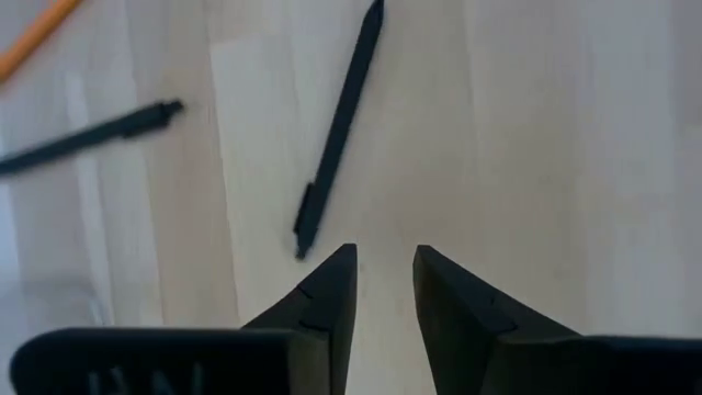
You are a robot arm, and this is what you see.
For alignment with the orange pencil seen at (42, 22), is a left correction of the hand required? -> yes
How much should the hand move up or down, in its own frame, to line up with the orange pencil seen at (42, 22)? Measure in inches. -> 3.3 in up
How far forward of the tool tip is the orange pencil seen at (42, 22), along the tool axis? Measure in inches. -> 5.3 in
